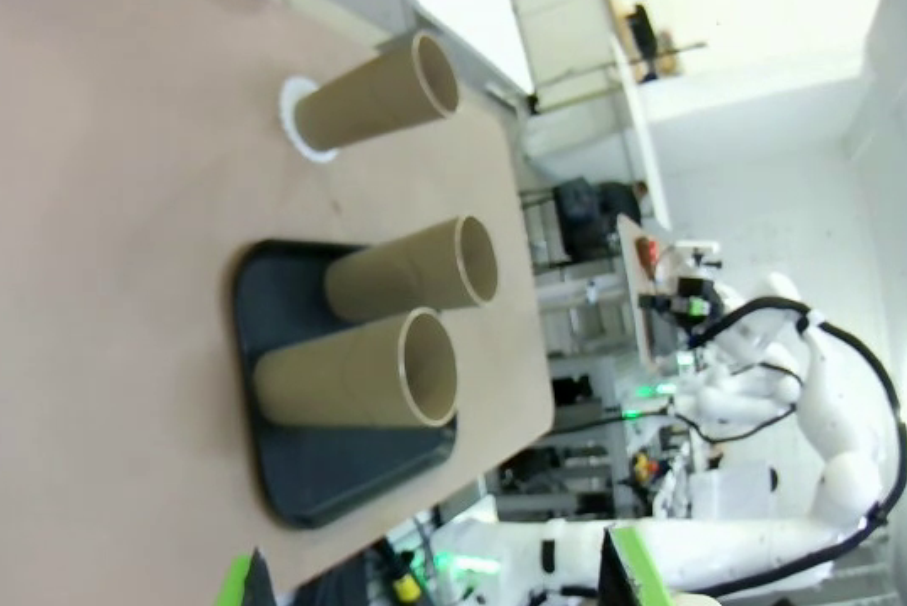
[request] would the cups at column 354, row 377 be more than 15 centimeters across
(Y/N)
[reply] N.
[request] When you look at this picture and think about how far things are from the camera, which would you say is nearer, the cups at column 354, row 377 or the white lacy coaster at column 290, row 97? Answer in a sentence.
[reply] The cups at column 354, row 377 and the white lacy coaster at column 290, row 97 differ in depth, and the closer of them is the cups.
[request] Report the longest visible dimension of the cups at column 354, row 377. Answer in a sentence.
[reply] Measured end to end, the cups at column 354, row 377 is approximately 16.7 centimeters.
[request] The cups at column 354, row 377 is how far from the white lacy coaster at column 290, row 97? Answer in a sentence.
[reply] Measured point to point, the white lacy coaster at column 290, row 97 and the cups at column 354, row 377 are 33.9 centimeters apart.
